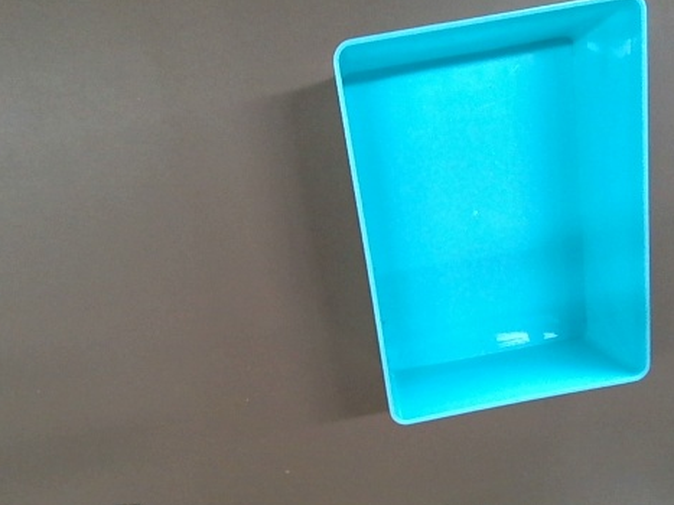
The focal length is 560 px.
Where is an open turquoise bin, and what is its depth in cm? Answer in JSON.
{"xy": [504, 204], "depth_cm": 55.1}
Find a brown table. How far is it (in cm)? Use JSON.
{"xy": [100, 260], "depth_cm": 54.2}
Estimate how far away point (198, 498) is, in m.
0.616
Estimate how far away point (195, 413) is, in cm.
58.9
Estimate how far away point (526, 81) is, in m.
0.522
